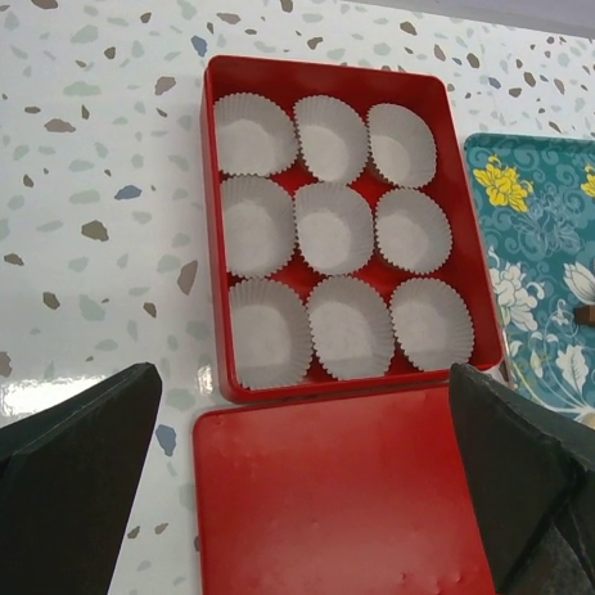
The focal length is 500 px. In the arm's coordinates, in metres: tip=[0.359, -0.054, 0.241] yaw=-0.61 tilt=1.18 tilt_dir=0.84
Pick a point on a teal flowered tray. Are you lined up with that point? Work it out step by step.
Teal flowered tray: pixel (557, 199)
Spot straight below the gripper: (226, 422)
Gap right in the picture ≈ 0.316 m
Gap up in the picture ≈ 0.222 m
Picture right, in the arm's axes = (cos(yaw), sin(yaw)) = (cos(-0.61), sin(-0.61)) = (0.820, -0.573)
Picture up, in the arm's axes = (-sin(yaw), cos(yaw)) = (0.573, 0.820)
Move = gap right × picture right + gap up × picture up = 0.316 × (0.820, -0.573) + 0.222 × (0.573, 0.820) = (0.386, 0.001) m
Goal = tip + move = (0.359, -0.054) + (0.386, 0.001) = (0.745, -0.053) m
Length of the move = √(0.386² + 0.001²) = 0.386 m
Lined up (within 0.02 m)? 0.386 ≥ 0.02, so no
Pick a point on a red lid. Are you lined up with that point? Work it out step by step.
Red lid: pixel (337, 497)
Spot straight below the gripper: (226, 422)
Gap right in the picture ≈ 0.084 m
Gap up in the picture ≈ -0.051 m
Picture right, in the arm's axes = (cos(yaw), sin(yaw)) = (cos(-0.61), sin(-0.61)) = (0.820, -0.573)
Picture up, in the arm's axes = (-sin(yaw), cos(yaw)) = (0.573, 0.820)
Move = gap right × picture right + gap up × picture up = 0.084 × (0.820, -0.573) + (-0.051) × (0.573, 0.820) = (0.040, -0.090) m
Goal = tip + move = (0.359, -0.054) + (0.040, -0.090) = (0.399, -0.144) m
Length of the move = √(0.040² + (-0.090)²) = 0.098 m
Lined up (within 0.02 m)? 0.098 ≥ 0.02, so no
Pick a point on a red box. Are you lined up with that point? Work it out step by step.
Red box: pixel (283, 81)
Spot straight below the gripper: (226, 422)
Gap right in the picture ≈ 0.026 m
Gap up in the picture ≈ 0.265 m
Picture right, in the arm's axes = (cos(yaw), sin(yaw)) = (cos(-0.61), sin(-0.61)) = (0.820, -0.573)
Picture up, in the arm's axes = (-sin(yaw), cos(yaw)) = (0.573, 0.820)
Move = gap right × picture right + gap up × picture up = 0.026 × (0.820, -0.573) + 0.265 × (0.573, 0.820) = (0.173, 0.202) m
Goal = tip + move = (0.359, -0.054) + (0.173, 0.202) = (0.532, 0.148) m
Length of the move = √(0.173² + 0.202²) = 0.266 m
Lined up (within 0.02 m)? 0.266 ≥ 0.02, so no
